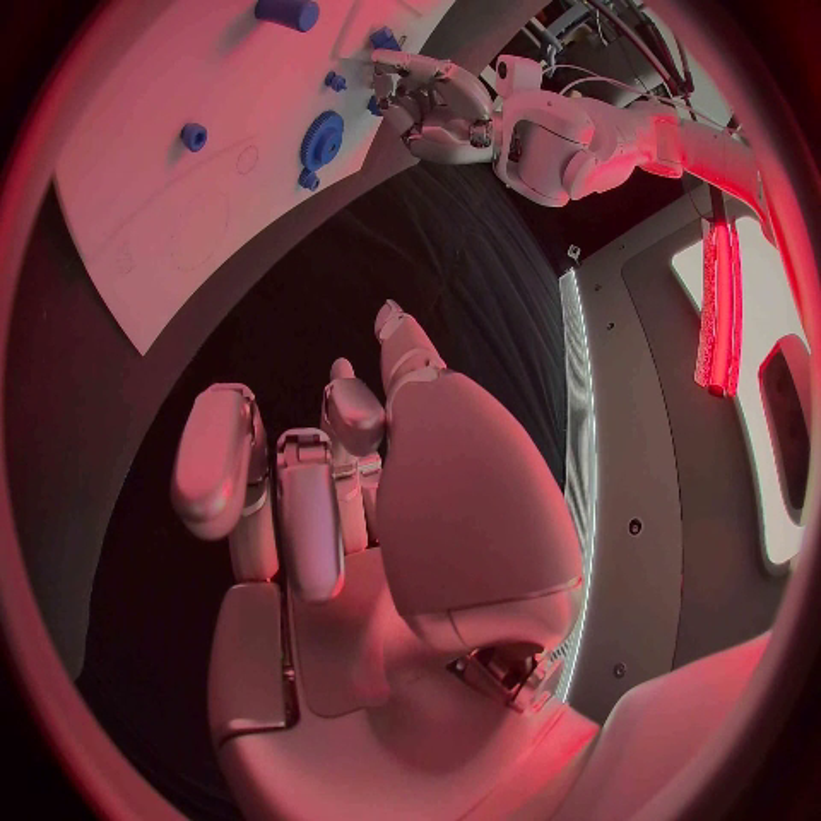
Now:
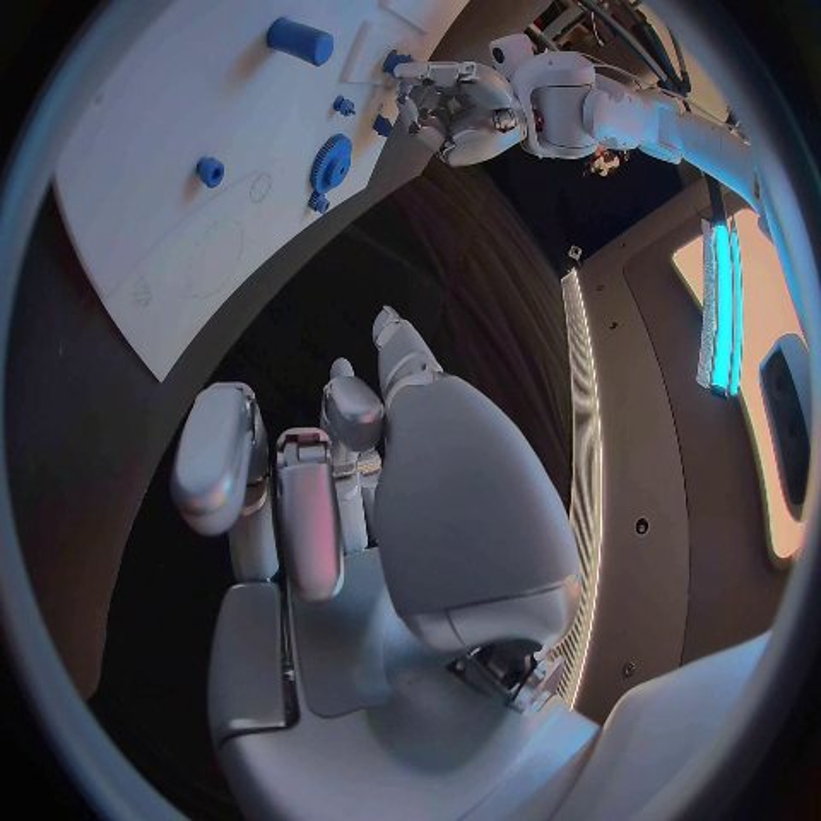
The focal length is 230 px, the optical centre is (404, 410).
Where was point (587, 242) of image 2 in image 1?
[586, 242]
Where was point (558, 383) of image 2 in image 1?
[554, 382]
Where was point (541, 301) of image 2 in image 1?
[538, 299]
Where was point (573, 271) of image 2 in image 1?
[572, 270]
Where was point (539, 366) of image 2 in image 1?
[535, 363]
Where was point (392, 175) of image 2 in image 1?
[388, 160]
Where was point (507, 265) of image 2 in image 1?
[504, 261]
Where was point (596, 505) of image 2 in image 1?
[589, 505]
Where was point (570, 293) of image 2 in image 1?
[568, 292]
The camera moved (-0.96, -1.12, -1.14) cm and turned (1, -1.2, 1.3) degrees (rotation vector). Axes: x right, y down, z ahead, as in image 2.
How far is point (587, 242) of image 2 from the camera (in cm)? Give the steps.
In image 1: (586, 242)
Lens distortion: too large to triangulate
Depth: about 214.7 cm
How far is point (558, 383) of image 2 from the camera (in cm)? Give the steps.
In image 1: (554, 382)
Lens distortion: too large to triangulate
Depth: about 136.0 cm
